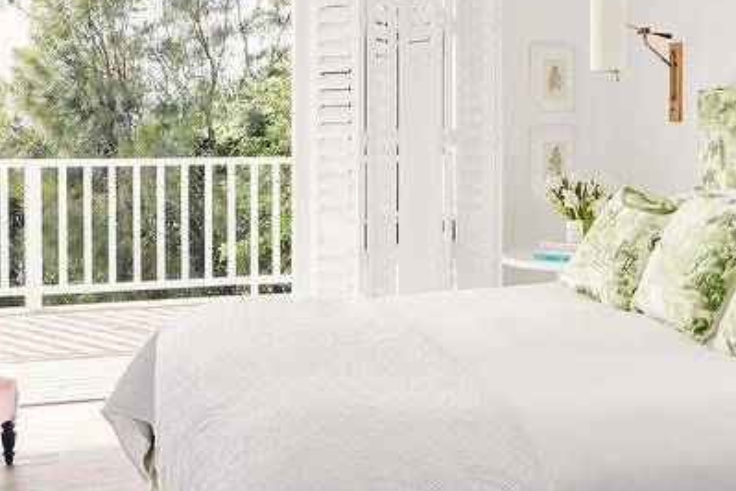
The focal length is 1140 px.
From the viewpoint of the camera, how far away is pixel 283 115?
924 cm

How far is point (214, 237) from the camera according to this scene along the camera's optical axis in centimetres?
834

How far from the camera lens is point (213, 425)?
235 centimetres

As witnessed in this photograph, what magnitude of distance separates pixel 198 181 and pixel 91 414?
323 cm

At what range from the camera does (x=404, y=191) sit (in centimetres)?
531

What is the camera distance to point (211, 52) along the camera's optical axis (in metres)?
9.20

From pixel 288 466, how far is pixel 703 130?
3.05m

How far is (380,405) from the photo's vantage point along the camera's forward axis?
89.8 inches

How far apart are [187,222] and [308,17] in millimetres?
2701

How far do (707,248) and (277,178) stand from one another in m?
5.14

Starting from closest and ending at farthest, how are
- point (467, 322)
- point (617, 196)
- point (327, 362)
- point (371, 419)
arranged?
point (371, 419), point (327, 362), point (467, 322), point (617, 196)

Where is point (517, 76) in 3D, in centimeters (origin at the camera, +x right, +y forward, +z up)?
(73, 553, 82)

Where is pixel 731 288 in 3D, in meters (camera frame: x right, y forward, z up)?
(0.99, 3.06, -0.12)

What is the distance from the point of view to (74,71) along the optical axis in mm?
8878

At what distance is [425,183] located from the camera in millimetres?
5335

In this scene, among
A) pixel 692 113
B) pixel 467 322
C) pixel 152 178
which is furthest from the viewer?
pixel 152 178

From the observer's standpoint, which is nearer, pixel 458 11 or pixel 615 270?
pixel 615 270

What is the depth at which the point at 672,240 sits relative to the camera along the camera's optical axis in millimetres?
3321

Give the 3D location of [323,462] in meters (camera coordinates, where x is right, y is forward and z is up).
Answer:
(-0.08, 2.00, -0.38)

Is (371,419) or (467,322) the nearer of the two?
(371,419)

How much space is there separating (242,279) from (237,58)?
2193 mm

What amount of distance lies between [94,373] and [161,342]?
2502 mm

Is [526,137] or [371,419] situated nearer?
[371,419]
